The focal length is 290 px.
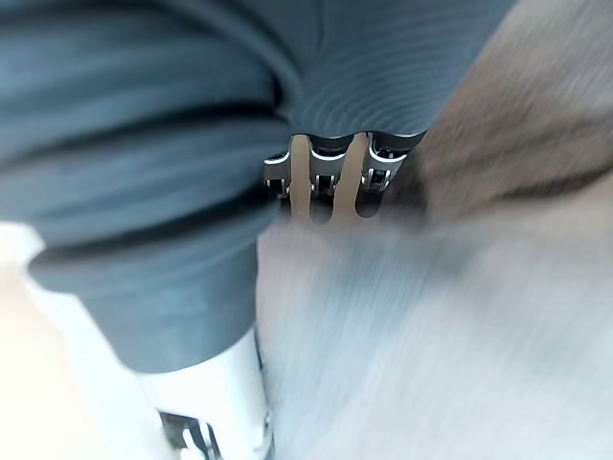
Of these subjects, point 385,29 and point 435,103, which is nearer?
point 385,29

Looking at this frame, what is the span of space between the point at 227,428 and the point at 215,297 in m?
0.038

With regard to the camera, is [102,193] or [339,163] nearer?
[102,193]

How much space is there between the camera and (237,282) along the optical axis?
6.4 cm

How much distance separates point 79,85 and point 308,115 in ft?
0.164

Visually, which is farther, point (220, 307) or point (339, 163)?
point (339, 163)

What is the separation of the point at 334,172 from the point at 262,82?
0.280 ft

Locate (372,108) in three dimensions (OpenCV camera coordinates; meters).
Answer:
(0.019, -0.035, 0.075)

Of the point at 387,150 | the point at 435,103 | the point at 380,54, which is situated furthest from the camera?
the point at 387,150

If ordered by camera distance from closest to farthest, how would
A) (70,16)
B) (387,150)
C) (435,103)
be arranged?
(70,16), (435,103), (387,150)

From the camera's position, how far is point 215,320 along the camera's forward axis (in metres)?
0.062

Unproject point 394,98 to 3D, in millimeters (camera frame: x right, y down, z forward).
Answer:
(24, -36, 74)

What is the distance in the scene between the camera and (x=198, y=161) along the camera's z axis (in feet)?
0.159

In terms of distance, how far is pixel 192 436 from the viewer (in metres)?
0.071

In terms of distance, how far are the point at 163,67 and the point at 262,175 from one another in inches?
1.11

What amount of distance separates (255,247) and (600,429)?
11.9 cm

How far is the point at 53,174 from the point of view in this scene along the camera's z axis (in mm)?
43

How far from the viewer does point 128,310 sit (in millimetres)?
57

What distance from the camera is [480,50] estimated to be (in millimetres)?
69

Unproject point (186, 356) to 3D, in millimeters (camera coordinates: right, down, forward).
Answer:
(-24, 25, 63)

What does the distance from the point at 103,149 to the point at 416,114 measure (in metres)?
0.079

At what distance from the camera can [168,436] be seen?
0.239 ft

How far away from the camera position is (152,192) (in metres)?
0.048
